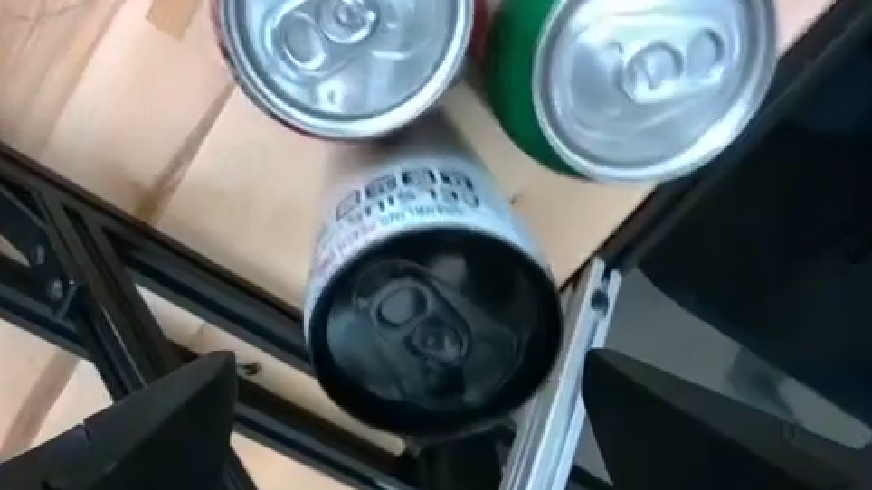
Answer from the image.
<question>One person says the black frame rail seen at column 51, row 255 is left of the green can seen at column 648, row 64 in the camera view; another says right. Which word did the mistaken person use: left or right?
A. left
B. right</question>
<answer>B</answer>
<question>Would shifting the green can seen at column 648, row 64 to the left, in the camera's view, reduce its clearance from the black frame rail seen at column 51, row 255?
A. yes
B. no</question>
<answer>A</answer>
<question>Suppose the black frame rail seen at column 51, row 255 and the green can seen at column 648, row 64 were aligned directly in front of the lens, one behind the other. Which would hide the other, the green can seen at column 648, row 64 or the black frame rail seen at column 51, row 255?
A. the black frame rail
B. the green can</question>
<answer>B</answer>
